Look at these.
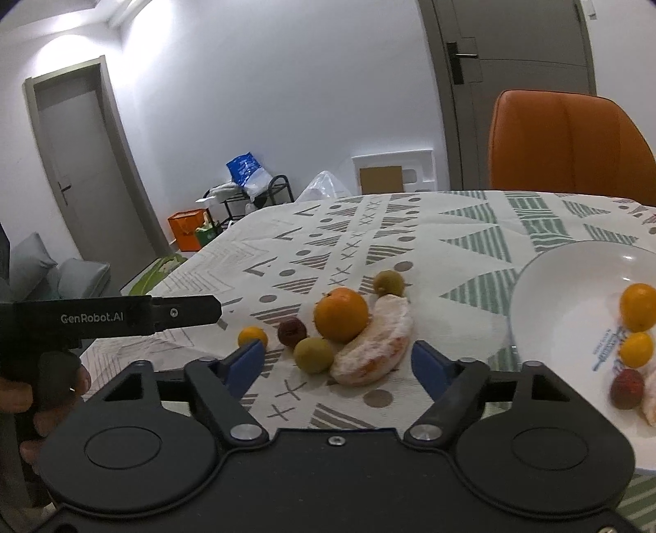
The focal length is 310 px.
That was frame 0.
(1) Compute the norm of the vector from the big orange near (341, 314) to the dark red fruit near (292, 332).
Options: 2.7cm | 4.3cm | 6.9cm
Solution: 4.3cm
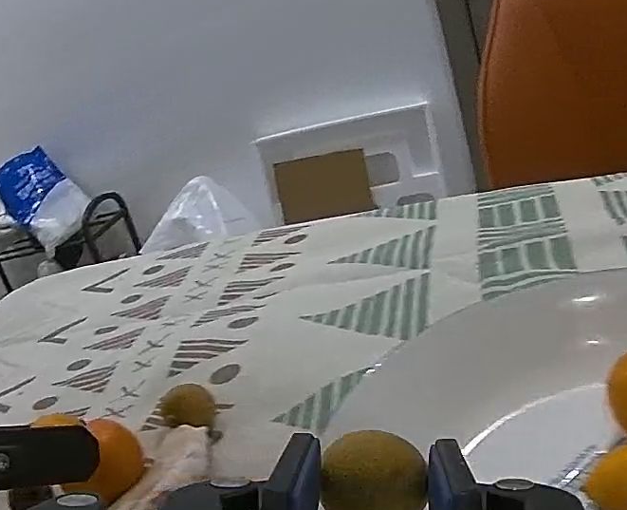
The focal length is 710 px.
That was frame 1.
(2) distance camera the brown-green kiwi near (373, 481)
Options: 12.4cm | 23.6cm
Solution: 12.4cm
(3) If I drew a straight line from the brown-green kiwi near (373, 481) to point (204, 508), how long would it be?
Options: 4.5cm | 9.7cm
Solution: 4.5cm
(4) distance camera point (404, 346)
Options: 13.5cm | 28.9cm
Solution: 28.9cm
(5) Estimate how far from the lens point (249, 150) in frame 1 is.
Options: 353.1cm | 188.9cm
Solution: 188.9cm
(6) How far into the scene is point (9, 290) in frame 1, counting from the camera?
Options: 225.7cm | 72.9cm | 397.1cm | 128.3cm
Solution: 225.7cm
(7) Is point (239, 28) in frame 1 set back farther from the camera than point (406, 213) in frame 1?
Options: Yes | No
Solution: Yes
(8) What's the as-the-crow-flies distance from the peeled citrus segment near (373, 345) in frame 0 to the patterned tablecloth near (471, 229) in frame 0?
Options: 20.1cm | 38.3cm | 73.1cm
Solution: 20.1cm
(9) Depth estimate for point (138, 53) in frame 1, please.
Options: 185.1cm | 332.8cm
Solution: 185.1cm
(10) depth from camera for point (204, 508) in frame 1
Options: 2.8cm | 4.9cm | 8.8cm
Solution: 8.8cm
